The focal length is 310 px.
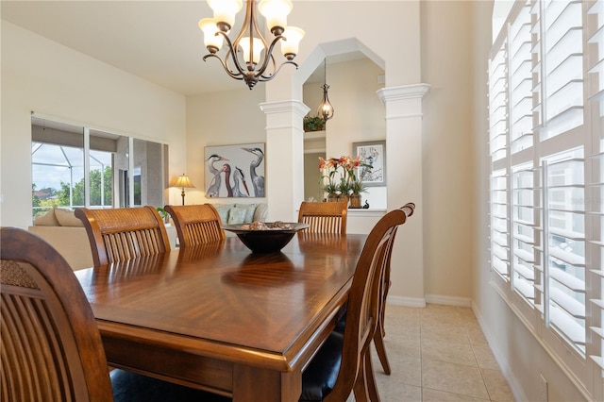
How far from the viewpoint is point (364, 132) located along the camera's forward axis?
5.31 meters

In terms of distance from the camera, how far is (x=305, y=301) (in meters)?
0.78

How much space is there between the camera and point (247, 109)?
6.44 metres

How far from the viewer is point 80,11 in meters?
3.75

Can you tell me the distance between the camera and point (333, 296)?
832mm

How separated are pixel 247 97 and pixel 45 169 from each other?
3642 mm

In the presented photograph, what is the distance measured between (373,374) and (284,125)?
249 cm

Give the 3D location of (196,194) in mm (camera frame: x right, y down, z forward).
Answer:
(-2288, -133, 6762)

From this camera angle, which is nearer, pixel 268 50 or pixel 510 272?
pixel 510 272

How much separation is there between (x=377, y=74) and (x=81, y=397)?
5658 mm

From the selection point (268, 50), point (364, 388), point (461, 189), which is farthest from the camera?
point (461, 189)

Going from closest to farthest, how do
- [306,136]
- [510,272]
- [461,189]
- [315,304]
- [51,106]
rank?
[315,304] < [510,272] < [461,189] < [51,106] < [306,136]

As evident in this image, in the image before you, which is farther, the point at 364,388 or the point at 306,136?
the point at 306,136

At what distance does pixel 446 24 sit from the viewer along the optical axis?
2.87 m

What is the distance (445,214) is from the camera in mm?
2877

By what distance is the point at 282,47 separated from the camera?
2264mm

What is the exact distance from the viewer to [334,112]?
5547 millimetres

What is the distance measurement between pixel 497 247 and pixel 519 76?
1.00 m

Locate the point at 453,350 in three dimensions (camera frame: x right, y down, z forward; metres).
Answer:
(0.99, 0.98, 2.03)

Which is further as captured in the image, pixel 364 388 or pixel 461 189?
pixel 461 189

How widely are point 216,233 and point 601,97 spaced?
1901mm

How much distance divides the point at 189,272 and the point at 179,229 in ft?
2.31

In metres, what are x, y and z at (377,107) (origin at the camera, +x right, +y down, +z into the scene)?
(1.27, -1.59, 5.25)
